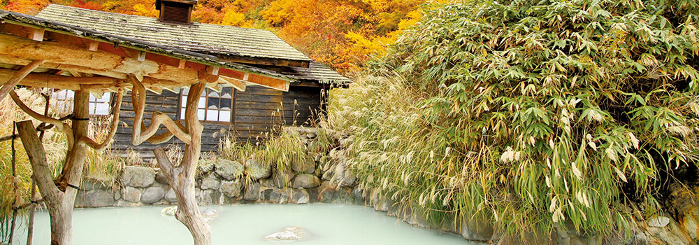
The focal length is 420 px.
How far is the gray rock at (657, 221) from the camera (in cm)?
420.7
